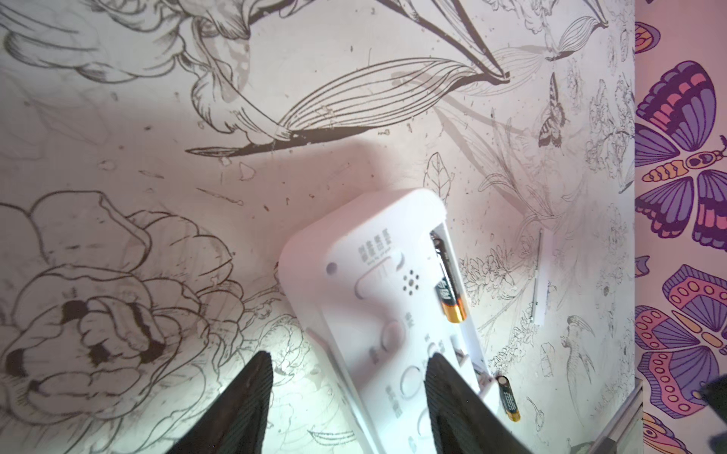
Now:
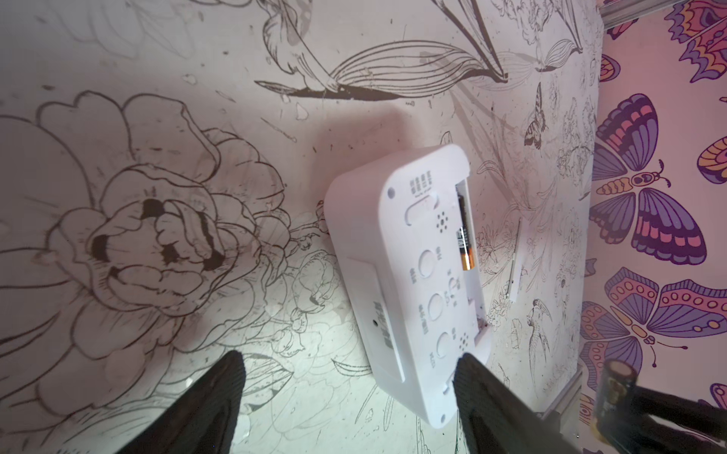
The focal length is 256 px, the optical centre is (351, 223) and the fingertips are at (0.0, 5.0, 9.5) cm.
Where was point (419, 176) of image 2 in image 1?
[371, 239]
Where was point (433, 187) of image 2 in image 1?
[394, 246]
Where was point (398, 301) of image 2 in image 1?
[355, 389]
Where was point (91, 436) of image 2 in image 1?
out of view
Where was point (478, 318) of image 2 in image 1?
[478, 373]
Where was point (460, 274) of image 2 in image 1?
[445, 333]
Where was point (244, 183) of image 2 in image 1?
[182, 261]
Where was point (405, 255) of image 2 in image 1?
[360, 334]
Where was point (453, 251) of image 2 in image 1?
[430, 312]
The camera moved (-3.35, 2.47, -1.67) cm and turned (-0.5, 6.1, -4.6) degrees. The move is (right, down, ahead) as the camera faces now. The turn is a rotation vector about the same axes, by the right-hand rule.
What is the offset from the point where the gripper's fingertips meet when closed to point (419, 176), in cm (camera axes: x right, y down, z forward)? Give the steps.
Match in image 1: (371, 239)
Lens distortion: small
Without the rotation = (371, 239) rotated by (0.5, -6.1, 4.6) degrees = (342, 237)
Disparity in x = 342 - 419 = -77 px
Pixels from centre = 342 - 351 = -9 px
Depth = (focal length * move right - pixels from centre * move ahead) / disparity = (256 * (-3.35) - (-9) * (-1.67)) / (-77) = (-857.6 - 15.03) / (-77) = -872.63 / (-77) = 11.3 cm
Right of the camera ≈ 3.0 cm
Down from the camera ≈ -1.9 cm
Offset = (right, down, depth) - fingertips = (3.0, -1.9, 11.3) - (0.0, 5.0, 9.5) = (3.0, -6.9, 1.8) cm
Is that point where the fingertips would close? no
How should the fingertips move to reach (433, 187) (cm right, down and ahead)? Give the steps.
Match in image 1: (394, 246)
Lens distortion: small
Without the rotation = (394, 246) rotated by (0.5, -6.1, 4.6) degrees = (365, 246)
Disparity in x = 365 - 433 = -68 px
Pixels from centre = 365 - 351 = 14 px
Depth = (focal length * move right - pixels from centre * move ahead) / disparity = (256 * (-3.35) - 14 * (-1.67)) / (-68) = (-857.6 - (-23.38)) / (-68) = -834.22 / (-68) = 12.3 cm
Right of the camera = (x - centre x) * depth / focal length = (433 - 351) * 12.3 / 256 = 3.9 cm
Down from the camera = (y - centre y) * depth / focal length = (187 - 223) * 12.3 / 256 = -1.7 cm
Offset = (right, down, depth) - fingertips = (3.9, -1.7, 12.3) - (0.0, 5.0, 9.5) = (3.9, -6.7, 2.8) cm
Is that point where the fingertips would close? no
